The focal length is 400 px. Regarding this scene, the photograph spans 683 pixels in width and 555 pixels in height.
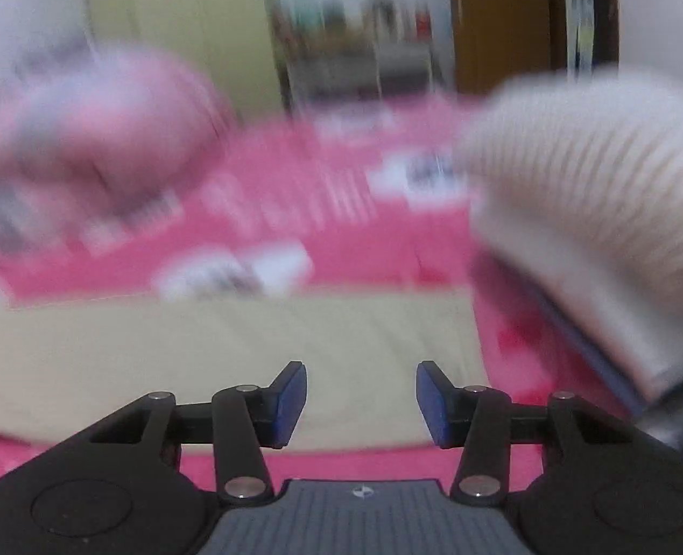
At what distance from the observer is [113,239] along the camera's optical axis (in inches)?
24.26

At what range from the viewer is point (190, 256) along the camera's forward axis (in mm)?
512

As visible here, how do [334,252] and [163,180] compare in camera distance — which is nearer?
[334,252]

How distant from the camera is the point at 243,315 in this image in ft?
1.278

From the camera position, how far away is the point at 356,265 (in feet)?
1.445

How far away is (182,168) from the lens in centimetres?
77.8

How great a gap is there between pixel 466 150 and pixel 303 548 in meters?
0.343

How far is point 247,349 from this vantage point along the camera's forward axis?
0.345 m

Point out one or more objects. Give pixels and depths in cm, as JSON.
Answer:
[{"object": "trousers", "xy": [206, 353], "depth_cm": 34.7}]

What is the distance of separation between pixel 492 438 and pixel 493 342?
0.261 metres

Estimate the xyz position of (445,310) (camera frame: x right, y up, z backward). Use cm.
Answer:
(9.1, -2.9, -34.3)

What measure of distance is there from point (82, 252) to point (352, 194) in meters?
0.476

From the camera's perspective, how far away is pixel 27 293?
0.516 m

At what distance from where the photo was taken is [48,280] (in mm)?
540

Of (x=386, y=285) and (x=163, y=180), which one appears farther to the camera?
(x=163, y=180)

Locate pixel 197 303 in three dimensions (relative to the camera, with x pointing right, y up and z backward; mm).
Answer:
(-156, -28, -415)

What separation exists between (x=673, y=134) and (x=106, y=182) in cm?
84.5

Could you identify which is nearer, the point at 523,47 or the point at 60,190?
the point at 60,190
